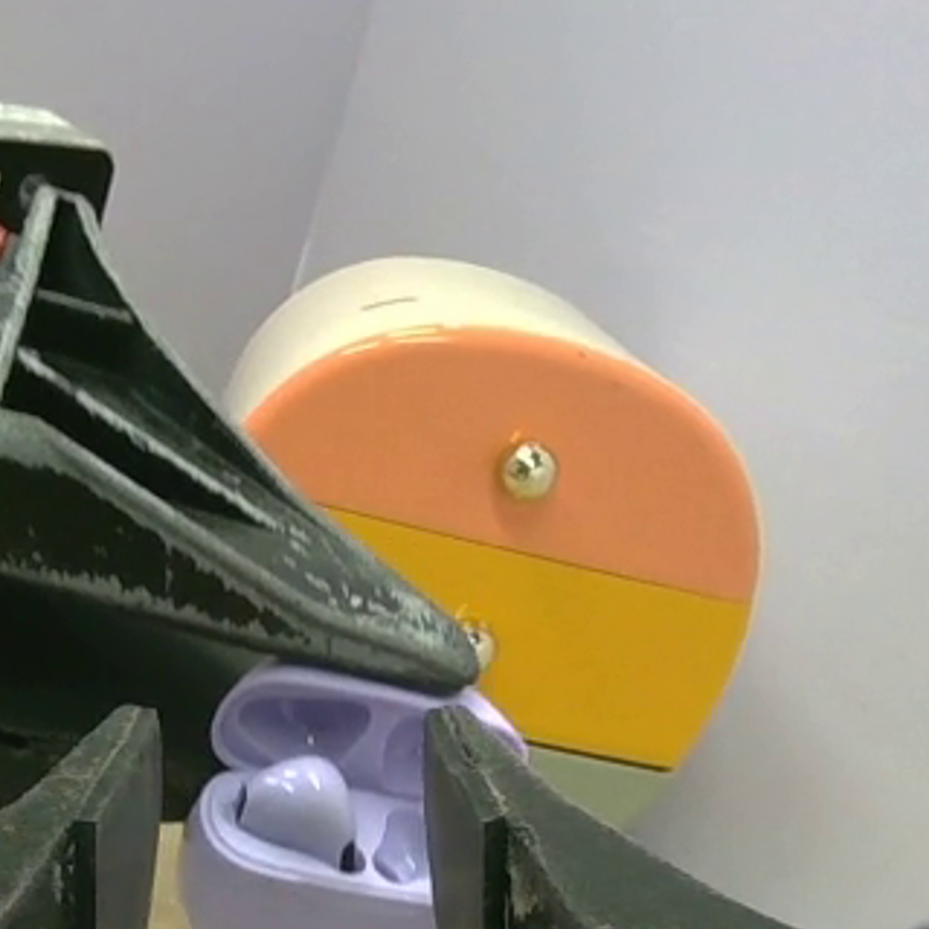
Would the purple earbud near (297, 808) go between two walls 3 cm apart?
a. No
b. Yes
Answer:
b
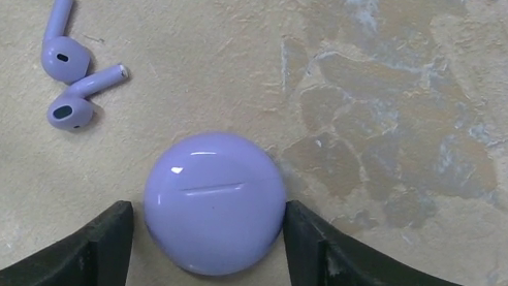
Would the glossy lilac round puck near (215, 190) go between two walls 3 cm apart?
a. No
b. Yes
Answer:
a
